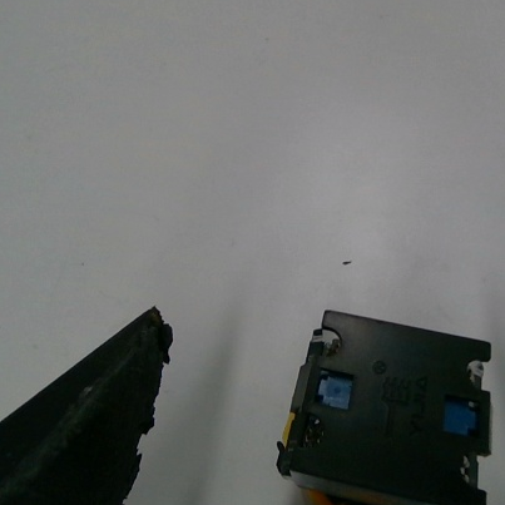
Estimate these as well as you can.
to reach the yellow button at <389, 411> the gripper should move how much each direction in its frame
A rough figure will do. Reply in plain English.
Relative to the gripper's fingertips, the yellow button at <389, 411> is positioned 0 cm to the right, 0 cm down and 2 cm back.

